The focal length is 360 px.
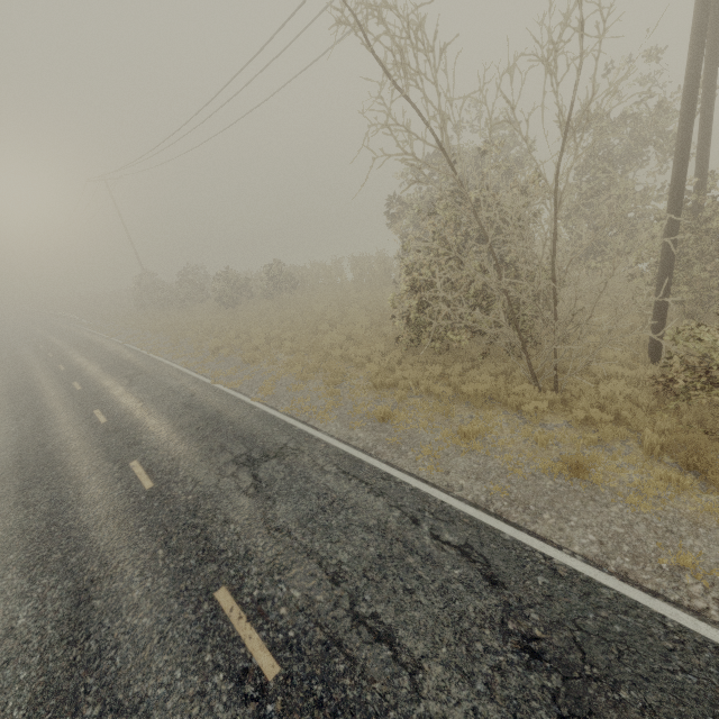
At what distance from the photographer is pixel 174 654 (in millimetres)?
5047

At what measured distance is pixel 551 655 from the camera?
4.13 metres

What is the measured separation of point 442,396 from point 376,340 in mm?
5124

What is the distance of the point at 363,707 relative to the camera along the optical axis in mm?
4055

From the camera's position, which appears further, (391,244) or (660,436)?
(391,244)

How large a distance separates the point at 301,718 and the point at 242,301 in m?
26.9

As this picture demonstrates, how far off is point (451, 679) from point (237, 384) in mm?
11381

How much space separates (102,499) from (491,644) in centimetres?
896

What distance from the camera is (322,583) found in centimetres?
550

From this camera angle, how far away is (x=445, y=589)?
505 centimetres

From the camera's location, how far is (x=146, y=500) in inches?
326

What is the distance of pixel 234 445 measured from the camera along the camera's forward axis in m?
9.62

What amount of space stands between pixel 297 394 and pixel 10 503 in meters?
8.06

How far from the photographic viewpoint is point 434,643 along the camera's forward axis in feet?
14.7

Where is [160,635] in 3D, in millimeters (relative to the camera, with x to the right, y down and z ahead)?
(-2966, 4103, 5348)

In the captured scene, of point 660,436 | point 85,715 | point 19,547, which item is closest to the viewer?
point 85,715

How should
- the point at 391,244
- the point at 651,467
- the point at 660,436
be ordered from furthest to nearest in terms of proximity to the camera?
the point at 391,244 → the point at 660,436 → the point at 651,467

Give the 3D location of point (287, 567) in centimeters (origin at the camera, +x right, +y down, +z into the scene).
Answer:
(-119, 341, 588)

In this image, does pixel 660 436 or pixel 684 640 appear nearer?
pixel 684 640

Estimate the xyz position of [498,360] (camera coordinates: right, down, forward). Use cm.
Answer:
(412, 2, 1066)

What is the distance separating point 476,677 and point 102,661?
5.23 m

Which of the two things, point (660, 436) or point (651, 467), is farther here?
point (660, 436)

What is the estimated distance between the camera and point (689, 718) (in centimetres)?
347
